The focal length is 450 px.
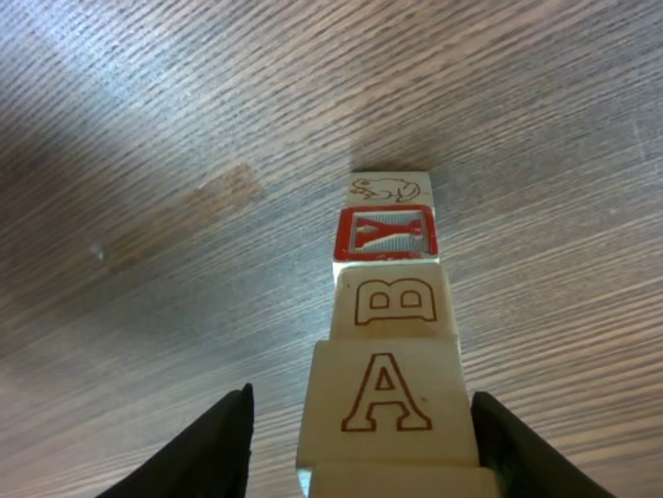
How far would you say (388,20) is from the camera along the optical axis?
14.2cm

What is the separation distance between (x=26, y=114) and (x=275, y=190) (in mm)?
97

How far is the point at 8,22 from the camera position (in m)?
0.16

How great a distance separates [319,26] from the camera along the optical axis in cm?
14.6

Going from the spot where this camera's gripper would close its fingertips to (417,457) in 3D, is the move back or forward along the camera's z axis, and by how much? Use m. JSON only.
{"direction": "back", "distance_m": 0.020}

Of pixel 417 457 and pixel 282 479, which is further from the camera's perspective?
pixel 282 479

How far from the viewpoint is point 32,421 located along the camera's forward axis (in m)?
0.30

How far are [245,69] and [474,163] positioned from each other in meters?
0.09

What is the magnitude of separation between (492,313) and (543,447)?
149 millimetres

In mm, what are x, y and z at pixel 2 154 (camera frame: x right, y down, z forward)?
(-132, -38, 187)

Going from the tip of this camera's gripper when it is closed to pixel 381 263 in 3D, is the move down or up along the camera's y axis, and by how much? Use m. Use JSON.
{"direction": "up", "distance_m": 0.031}

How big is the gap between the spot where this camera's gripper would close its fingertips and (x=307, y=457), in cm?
2.0

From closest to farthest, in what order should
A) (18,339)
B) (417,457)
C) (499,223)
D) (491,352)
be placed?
1. (417,457)
2. (499,223)
3. (491,352)
4. (18,339)

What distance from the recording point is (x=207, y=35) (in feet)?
0.50

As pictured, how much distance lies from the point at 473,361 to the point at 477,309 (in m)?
0.04

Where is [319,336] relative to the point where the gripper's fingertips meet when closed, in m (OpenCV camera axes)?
(-0.012, 0.010, 0.135)

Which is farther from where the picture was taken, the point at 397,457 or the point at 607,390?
the point at 607,390

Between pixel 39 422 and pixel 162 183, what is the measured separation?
21.7 cm

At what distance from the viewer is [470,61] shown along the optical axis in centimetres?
14.6

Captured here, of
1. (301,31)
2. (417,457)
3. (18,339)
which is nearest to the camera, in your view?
(417,457)

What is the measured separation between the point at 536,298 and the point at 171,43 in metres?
0.18

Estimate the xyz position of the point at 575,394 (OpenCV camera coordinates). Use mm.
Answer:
(135, 80, 237)

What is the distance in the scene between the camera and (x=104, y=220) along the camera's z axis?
201 mm

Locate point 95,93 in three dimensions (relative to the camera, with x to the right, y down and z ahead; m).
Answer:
(-0.085, -0.057, 0.168)

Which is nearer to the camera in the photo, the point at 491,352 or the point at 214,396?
the point at 491,352

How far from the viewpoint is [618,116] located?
0.15m

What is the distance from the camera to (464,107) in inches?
6.12
